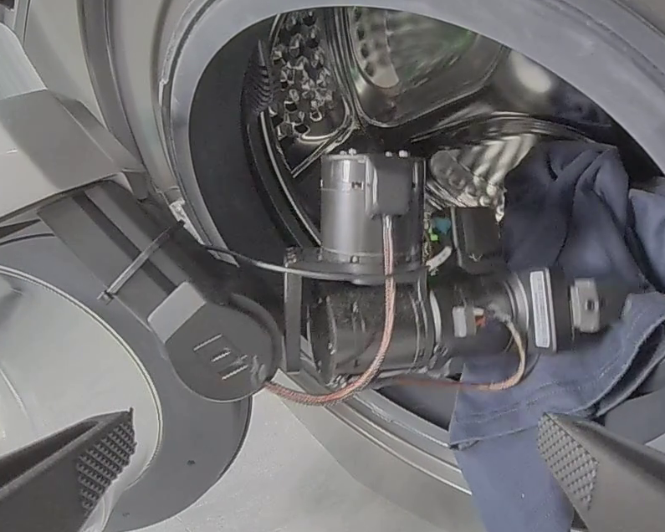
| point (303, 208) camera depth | 35.7 centimetres. |
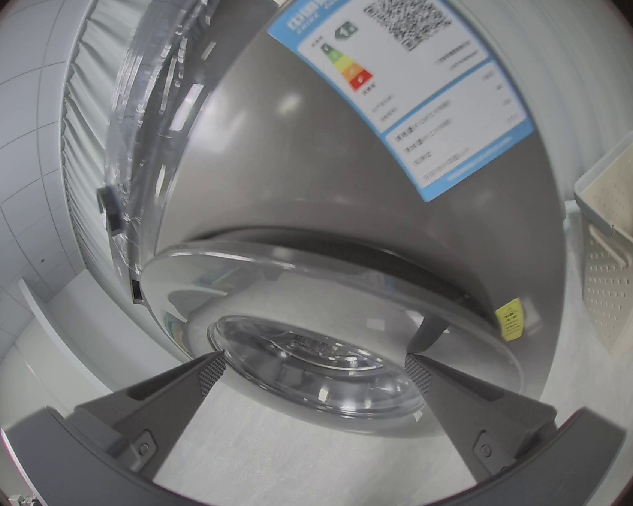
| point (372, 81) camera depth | 6.5 centimetres. |
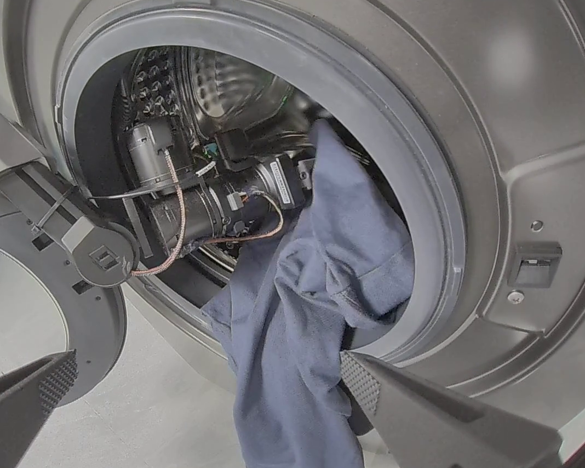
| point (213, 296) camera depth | 34.3 centimetres. |
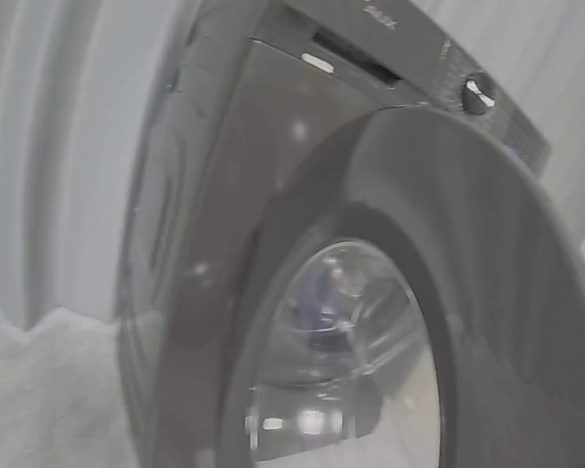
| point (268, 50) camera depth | 36.4 centimetres. |
